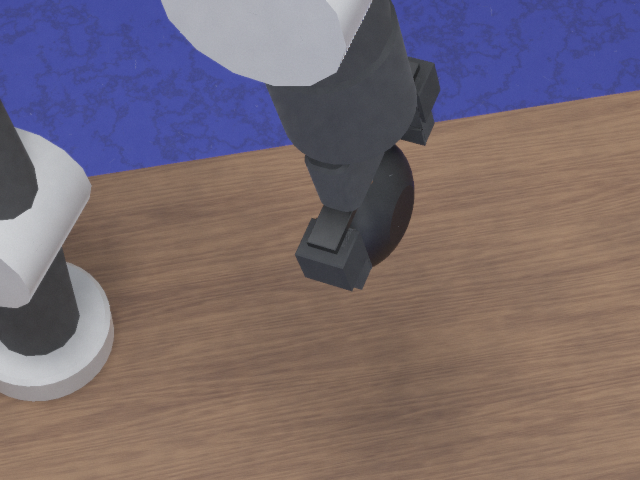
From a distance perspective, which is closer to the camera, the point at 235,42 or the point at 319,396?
the point at 235,42

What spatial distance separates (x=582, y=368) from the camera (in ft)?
4.17

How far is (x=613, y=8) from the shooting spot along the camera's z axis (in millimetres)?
2649

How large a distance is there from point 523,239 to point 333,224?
0.52 metres

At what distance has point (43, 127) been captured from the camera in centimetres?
250.9

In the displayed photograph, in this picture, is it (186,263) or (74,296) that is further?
(186,263)

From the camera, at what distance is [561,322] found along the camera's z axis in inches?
50.98

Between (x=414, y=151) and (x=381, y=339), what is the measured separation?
19.4 centimetres

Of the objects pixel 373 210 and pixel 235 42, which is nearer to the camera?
pixel 235 42

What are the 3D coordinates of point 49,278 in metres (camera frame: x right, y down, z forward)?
(-0.202, 0.029, 1.157)

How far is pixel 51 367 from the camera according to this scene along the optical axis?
1.23m

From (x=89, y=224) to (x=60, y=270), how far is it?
17.8 cm

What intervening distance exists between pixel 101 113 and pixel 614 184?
51.96 inches

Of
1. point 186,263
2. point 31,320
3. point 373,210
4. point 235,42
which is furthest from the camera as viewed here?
point 186,263

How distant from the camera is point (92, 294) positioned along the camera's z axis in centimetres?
126.6

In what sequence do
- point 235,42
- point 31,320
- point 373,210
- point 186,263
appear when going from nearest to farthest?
point 235,42
point 373,210
point 31,320
point 186,263

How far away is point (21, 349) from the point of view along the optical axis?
48.33 inches

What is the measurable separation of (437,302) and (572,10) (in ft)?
4.77

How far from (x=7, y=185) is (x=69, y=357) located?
8.70 inches

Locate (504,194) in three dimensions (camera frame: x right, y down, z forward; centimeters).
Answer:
(16.3, -4.0, 136.2)

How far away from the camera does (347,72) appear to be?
735 mm

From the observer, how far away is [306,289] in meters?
1.31

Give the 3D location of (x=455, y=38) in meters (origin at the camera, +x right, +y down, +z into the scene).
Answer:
(0.229, -0.340, 2.612)
